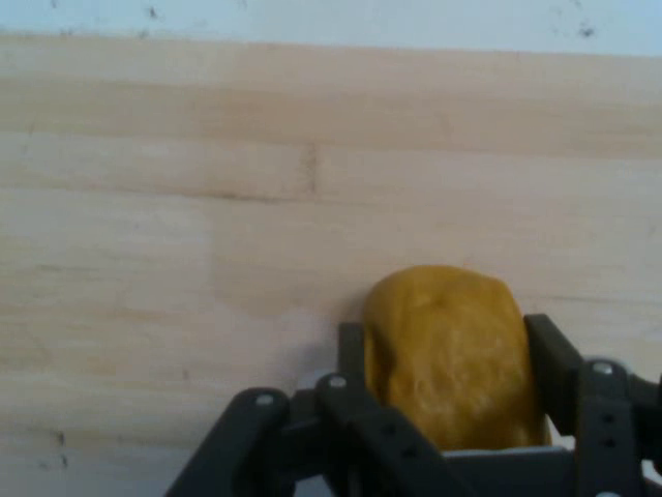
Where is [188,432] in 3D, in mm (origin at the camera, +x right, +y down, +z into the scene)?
(-49, 63, 215)

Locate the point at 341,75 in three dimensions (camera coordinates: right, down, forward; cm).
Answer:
(0.4, -6.9, 25.0)

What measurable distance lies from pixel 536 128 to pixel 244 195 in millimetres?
114

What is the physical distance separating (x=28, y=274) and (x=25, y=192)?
33mm

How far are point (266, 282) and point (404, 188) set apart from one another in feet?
0.208

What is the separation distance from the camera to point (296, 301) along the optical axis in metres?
0.225

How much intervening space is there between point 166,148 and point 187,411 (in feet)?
0.328

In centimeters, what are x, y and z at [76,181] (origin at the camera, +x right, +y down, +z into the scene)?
(-9.8, -2.5, 24.1)

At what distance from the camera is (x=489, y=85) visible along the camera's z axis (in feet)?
0.798

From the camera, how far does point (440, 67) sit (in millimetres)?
246

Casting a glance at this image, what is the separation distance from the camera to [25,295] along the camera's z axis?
0.746ft

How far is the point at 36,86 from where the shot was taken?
0.249 m

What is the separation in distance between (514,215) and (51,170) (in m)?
0.176

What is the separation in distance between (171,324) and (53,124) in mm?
93

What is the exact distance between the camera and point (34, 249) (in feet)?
0.760

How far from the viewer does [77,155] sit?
24.3cm

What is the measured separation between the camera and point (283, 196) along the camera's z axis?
0.240 meters

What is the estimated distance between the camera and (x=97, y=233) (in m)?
0.233
